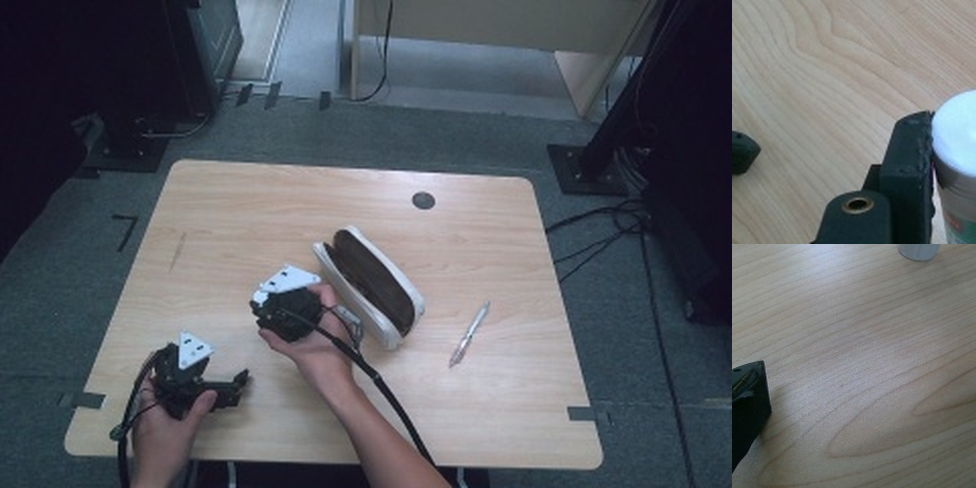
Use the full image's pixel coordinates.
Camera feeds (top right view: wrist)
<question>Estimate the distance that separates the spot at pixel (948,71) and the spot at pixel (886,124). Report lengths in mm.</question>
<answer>The vector from the spot at pixel (948,71) to the spot at pixel (886,124) has a length of 51 mm.</answer>
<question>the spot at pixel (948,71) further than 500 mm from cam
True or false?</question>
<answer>false</answer>
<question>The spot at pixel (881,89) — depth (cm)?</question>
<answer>In camera coordinates, the spot at pixel (881,89) has a depth of 23.1 cm.</answer>
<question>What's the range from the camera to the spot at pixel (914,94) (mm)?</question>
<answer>Looking through the camera, the spot at pixel (914,94) is about 222 mm away.</answer>
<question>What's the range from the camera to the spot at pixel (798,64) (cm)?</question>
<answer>The depth of the spot at pixel (798,64) is 26.1 cm.</answer>
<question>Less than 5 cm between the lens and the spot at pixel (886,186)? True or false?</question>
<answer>false</answer>
